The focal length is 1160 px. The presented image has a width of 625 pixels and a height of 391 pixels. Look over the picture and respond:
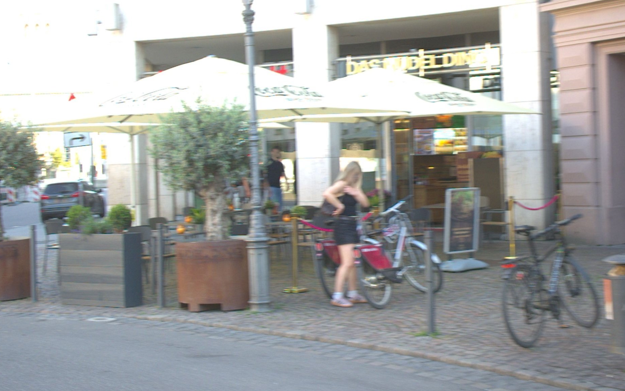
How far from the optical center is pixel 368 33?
2424 centimetres

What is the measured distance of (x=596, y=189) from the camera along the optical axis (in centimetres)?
1899

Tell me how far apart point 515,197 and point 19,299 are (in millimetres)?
9678

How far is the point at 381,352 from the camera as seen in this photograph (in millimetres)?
10097

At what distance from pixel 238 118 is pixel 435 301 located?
2.93 metres

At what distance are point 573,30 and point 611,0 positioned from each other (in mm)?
1080

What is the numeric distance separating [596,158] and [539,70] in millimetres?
2183

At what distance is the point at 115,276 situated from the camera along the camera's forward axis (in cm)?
1352

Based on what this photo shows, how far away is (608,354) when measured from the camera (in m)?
9.52

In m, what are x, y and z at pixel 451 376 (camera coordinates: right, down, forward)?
(1.08, 1.40, 9.02)

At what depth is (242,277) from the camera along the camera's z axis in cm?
1253

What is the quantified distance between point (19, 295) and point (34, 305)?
1011 millimetres

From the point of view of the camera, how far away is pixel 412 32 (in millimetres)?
24478

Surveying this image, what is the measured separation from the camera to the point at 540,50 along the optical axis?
66.6 feet

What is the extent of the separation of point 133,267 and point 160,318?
1246 mm

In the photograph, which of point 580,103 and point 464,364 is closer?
point 464,364

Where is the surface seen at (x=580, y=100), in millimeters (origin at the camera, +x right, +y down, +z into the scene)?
(4446, -1568, 19223)

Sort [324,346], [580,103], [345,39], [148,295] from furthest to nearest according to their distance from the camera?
[345,39], [580,103], [148,295], [324,346]

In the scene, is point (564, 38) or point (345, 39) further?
point (345, 39)

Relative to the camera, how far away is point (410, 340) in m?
10.4

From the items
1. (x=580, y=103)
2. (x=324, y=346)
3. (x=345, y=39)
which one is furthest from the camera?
(x=345, y=39)

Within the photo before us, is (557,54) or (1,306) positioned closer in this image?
(1,306)

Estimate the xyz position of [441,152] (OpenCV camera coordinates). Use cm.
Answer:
(390, -129, 3495)
